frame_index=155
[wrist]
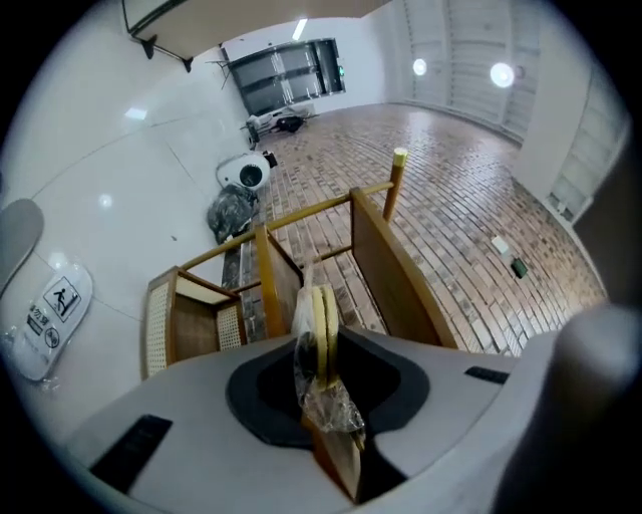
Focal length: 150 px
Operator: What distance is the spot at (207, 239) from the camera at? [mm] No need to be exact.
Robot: approx. 711 mm
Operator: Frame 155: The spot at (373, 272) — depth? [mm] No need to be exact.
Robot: approx. 372 mm
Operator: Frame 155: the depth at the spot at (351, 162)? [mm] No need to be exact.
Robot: approx. 1195 mm
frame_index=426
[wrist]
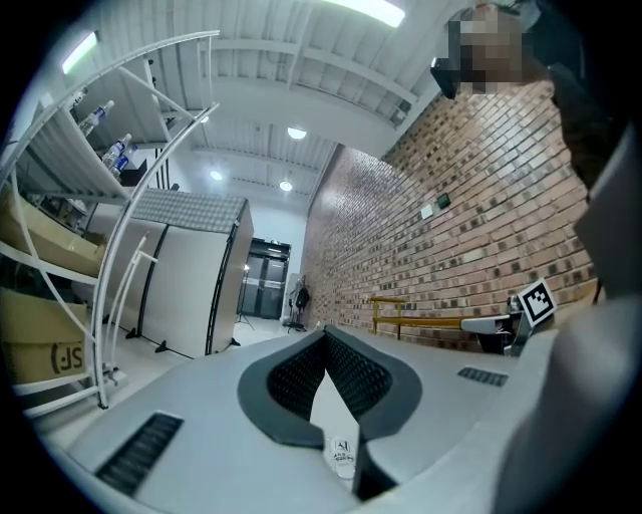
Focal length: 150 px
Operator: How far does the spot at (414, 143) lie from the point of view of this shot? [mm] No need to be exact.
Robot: approx. 1140 mm
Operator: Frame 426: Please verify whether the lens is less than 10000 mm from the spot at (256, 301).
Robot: yes
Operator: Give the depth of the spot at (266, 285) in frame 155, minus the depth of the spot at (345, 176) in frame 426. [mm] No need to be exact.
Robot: -2695 mm
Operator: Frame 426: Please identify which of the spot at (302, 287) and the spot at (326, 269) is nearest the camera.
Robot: the spot at (326, 269)
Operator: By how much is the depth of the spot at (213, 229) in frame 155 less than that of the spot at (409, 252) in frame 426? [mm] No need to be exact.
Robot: 372 mm
